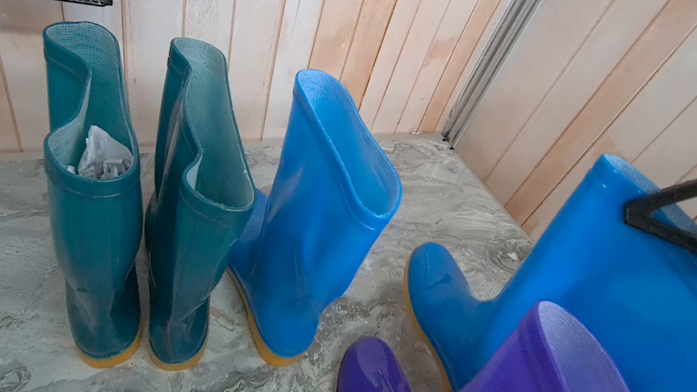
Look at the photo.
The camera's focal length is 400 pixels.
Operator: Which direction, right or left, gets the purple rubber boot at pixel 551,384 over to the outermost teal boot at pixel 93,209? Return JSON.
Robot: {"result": "left"}
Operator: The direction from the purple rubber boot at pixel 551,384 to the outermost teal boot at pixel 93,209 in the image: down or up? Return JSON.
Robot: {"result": "up"}
